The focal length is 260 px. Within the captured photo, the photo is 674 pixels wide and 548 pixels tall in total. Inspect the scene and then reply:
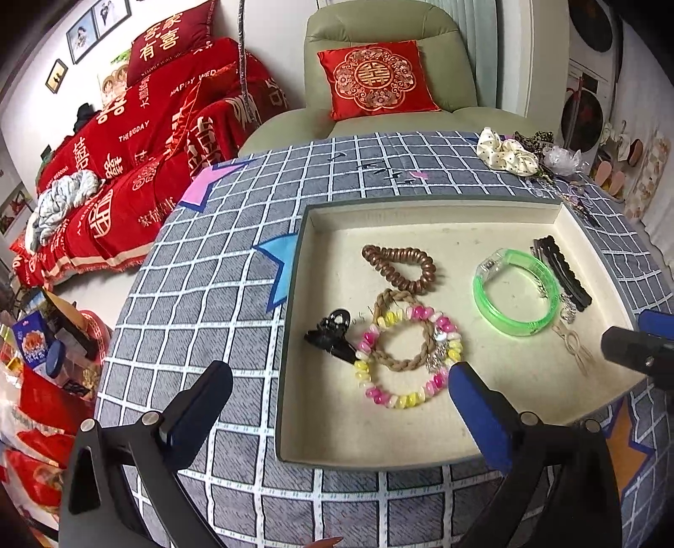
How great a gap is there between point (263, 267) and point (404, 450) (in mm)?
196

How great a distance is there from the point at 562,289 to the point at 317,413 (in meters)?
0.233

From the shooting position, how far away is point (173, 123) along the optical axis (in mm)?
1004

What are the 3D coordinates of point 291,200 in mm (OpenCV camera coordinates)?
(-60, -109, 304)

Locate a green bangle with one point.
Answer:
(516, 290)

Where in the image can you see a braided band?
(395,363)

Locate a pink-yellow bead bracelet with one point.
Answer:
[404, 398]

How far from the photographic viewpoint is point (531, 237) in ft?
0.709

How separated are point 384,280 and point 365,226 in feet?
0.220

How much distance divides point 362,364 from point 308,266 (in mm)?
93

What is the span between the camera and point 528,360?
0.487 feet

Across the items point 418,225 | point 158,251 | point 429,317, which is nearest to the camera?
point 429,317

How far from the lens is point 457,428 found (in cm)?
13.4

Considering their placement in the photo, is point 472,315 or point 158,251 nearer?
point 472,315

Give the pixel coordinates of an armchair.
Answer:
(378, 64)

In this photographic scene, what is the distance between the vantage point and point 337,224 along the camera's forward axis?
24.5 cm

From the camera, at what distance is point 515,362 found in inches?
5.90

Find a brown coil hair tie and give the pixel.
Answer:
(398, 264)

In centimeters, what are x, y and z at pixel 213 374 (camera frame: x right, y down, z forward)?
(-5.1, 3.4, 9.1)

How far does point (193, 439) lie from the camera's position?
67mm

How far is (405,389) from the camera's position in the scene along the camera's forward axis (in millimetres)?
155

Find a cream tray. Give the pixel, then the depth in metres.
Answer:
(421,442), 0.133 metres

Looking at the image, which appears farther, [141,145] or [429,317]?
[141,145]
